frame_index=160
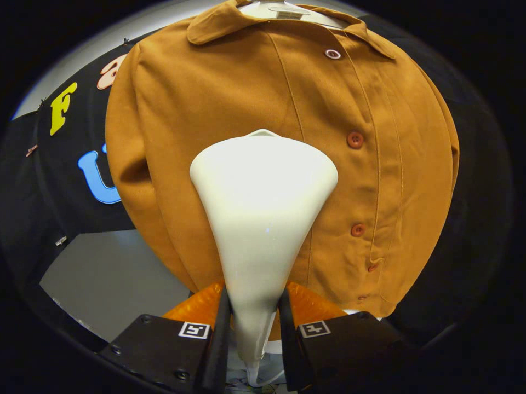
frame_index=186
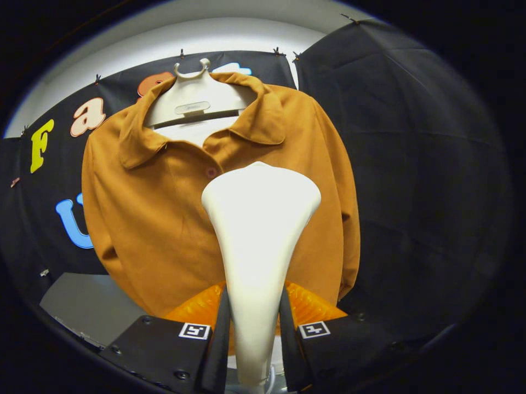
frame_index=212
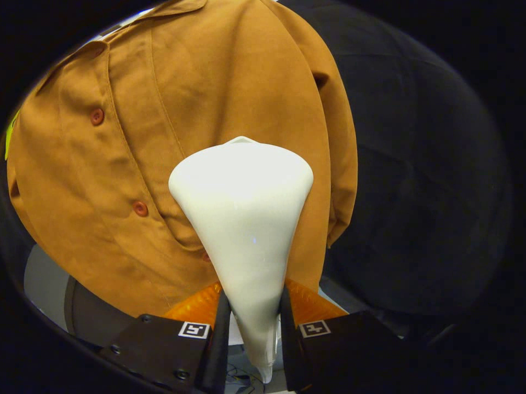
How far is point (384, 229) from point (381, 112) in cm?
43.1 cm
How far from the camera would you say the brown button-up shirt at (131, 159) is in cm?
11.9 cm
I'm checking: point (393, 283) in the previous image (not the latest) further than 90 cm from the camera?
no
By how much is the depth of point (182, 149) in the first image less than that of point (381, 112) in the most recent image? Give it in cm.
25.4 cm
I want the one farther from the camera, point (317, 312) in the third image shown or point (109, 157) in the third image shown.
point (109, 157) in the third image shown
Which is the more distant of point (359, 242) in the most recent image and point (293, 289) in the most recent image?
point (359, 242) in the most recent image
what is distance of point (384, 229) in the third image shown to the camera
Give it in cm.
49.6 cm
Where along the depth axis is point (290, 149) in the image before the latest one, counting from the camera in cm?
24.0 cm
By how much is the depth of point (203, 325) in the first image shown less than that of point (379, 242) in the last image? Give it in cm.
45.7 cm
